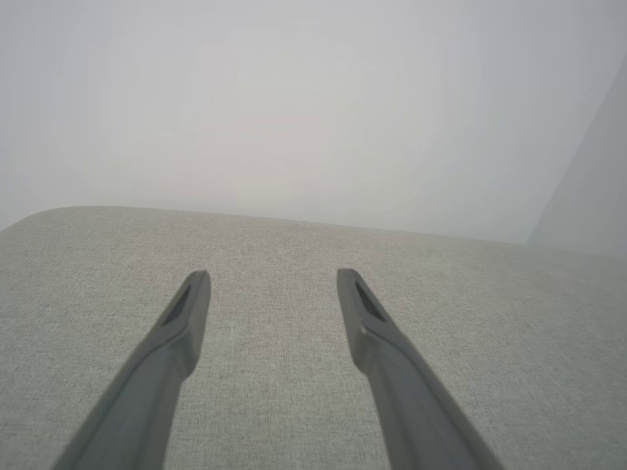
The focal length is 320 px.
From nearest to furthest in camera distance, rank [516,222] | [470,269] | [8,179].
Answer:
[470,269] < [8,179] < [516,222]

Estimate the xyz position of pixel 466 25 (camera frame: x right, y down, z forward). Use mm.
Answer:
(268, -368, 569)

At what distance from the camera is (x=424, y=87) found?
2.023 ft

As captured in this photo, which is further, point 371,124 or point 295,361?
point 371,124

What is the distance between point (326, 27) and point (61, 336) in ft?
1.884

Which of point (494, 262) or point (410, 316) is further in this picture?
point (494, 262)

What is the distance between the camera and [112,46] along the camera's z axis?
0.501 m

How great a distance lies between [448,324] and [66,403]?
0.321m

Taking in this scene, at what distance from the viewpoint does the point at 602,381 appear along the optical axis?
303 millimetres

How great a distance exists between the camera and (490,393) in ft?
0.875

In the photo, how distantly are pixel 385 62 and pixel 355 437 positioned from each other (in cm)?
58.5

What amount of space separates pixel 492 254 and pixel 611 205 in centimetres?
54.4

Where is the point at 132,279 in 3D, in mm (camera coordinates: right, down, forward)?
(-183, 45, 306)

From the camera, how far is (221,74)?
551 millimetres

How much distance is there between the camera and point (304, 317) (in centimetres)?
29.7

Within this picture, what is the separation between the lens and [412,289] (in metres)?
0.367

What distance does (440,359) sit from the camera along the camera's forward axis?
28.6 centimetres

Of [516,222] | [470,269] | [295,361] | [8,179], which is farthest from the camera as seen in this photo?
[516,222]

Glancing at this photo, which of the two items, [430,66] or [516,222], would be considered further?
[516,222]

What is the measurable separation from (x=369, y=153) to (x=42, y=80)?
63.0 cm

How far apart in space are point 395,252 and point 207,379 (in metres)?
0.298

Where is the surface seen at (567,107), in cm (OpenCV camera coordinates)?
(51.3, -25.9, 67.5)

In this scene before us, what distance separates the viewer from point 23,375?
0.201m
